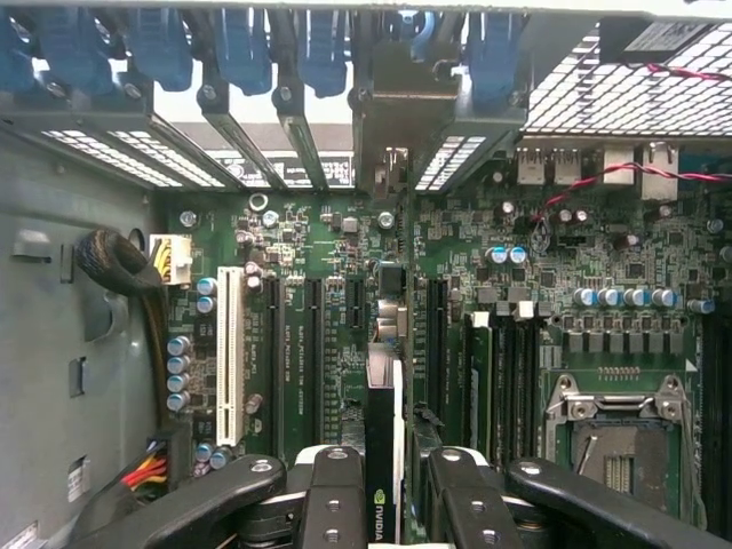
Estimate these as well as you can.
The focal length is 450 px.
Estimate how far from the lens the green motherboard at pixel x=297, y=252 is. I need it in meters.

Estimated at 0.229 meters.

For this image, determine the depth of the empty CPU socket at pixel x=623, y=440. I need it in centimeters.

Roughly 22.9 centimeters from the viewpoint.

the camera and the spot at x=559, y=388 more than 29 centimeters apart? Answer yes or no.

No

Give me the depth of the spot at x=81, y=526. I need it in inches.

Estimated at 6.5 inches.

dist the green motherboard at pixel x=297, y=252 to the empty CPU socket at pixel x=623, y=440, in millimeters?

About 193 millimeters.

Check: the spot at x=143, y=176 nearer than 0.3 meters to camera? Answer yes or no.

Yes

